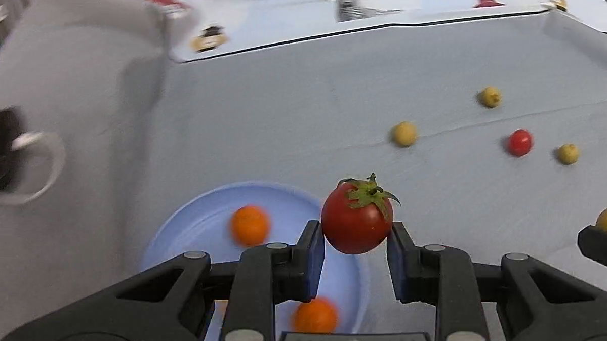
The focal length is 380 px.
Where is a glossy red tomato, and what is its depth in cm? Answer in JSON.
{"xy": [358, 213], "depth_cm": 13.5}
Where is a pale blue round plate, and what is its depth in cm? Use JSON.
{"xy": [197, 226], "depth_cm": 33.1}
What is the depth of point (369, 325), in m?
0.30
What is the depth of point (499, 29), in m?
0.58
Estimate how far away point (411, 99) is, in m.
0.48
